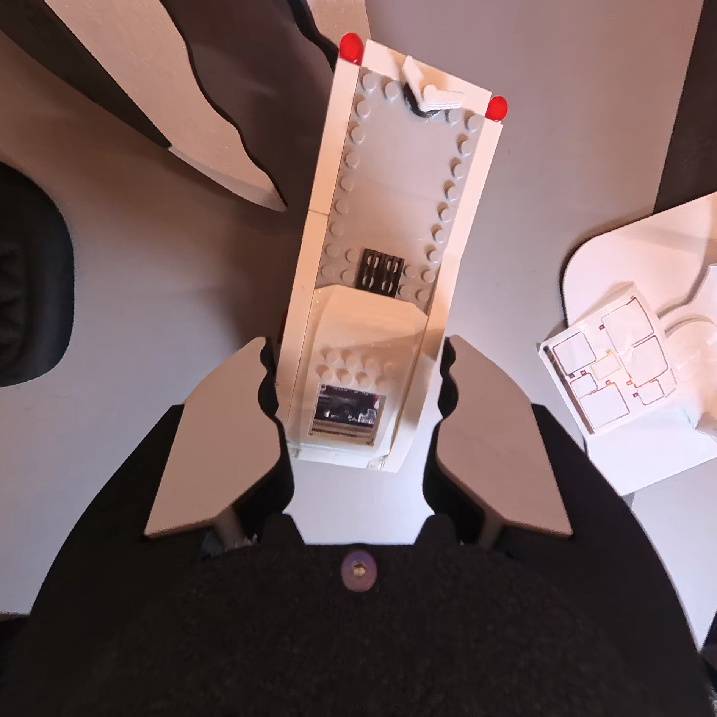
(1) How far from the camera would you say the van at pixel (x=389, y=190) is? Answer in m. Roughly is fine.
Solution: 0.11 m
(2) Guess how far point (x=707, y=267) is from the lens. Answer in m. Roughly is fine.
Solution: 0.23 m
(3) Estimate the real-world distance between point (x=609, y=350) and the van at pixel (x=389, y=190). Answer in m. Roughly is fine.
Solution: 0.22 m
